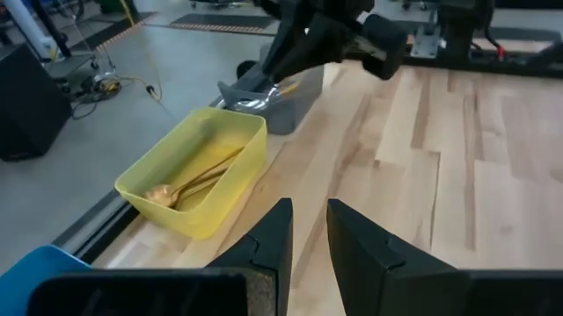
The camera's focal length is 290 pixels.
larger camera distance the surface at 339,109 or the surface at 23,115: surface at 23,115
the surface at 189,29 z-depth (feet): 11.7
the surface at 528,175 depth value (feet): 1.2
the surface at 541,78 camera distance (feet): 1.8
